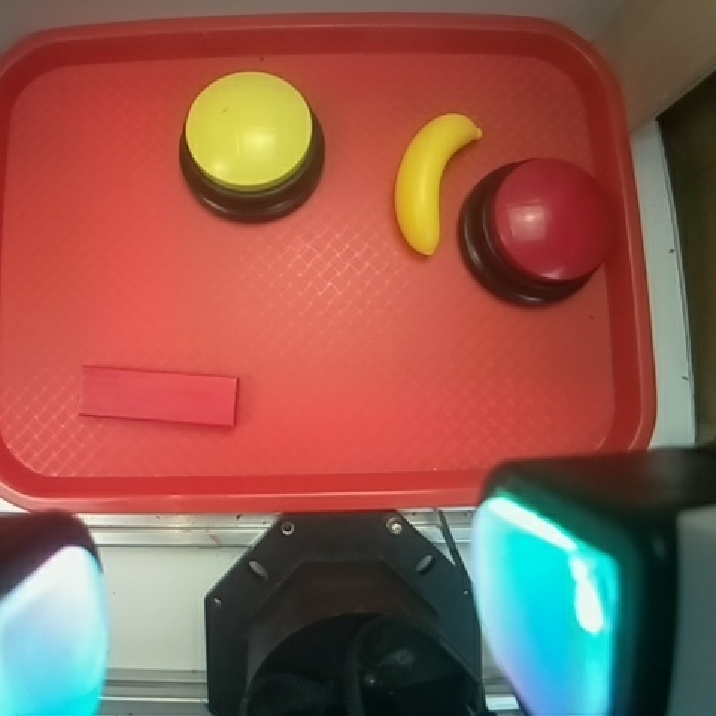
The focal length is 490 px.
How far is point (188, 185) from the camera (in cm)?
29.2
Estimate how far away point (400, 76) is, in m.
0.308
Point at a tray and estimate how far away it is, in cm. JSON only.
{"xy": [6, 449], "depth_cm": 28.7}
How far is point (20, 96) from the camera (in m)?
0.305
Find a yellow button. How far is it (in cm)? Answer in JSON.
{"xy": [251, 133], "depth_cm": 26.6}
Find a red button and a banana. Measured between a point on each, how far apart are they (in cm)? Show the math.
Red button: pixel (542, 224), depth ~ 26.1 cm
Banana: pixel (425, 185), depth ~ 27.8 cm
Gap across the image ~ 6.5 cm
Depth gap = 27.8 - 26.1 = 1.7 cm
Total distance = sqrt(gap across the image**2 + depth gap**2) = sqrt(6.5**2 + 1.7**2) = 6.7 cm
